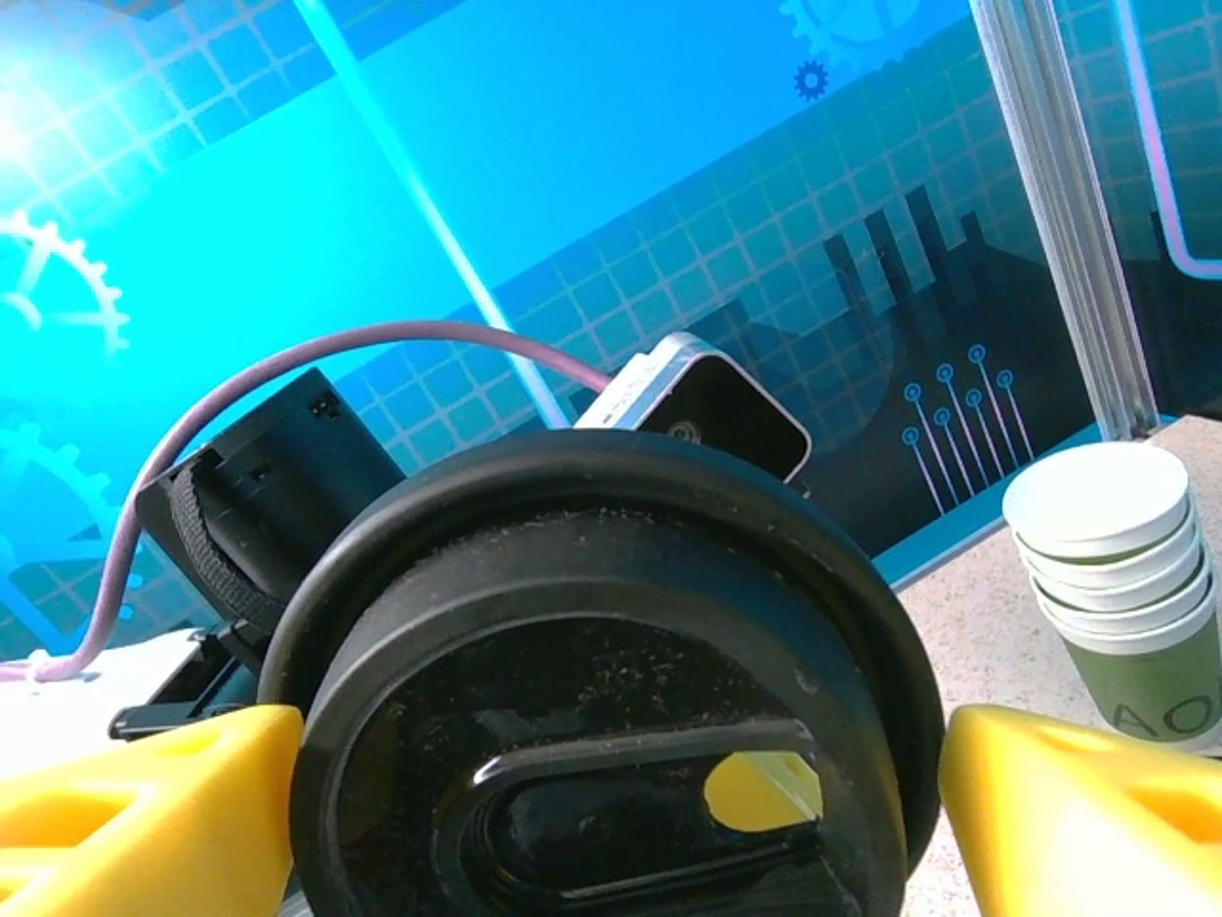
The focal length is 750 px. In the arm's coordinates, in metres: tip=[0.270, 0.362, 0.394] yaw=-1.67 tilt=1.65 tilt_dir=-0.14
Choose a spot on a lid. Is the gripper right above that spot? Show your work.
Lid: pixel (1100, 497)
Where the gripper would land: (624, 743)
Error right in the picture ≈ 0.190 m
Error up in the picture ≈ 0.299 m
Picture right, in the arm's axes = (cos(yaw), sin(yaw)) = (cos(-1.67), sin(-1.67)) = (-0.099, -0.995)
Picture up, in the arm's axes = (-sin(yaw), cos(yaw)) = (0.995, -0.099)
Move = error right · picture right + error up · picture up = 0.190 · (-0.099, -0.995) + 0.299 · (0.995, -0.099) = (0.279, -0.219) m
Goal = tip + move = (0.270, 0.362) + (0.279, -0.219) = (0.549, 0.143) m
Length of the move = √(0.279² + (-0.219)²) = 0.355 m
Lined up (within 0.02 m)? 0.355 ≥ 0.02, so no
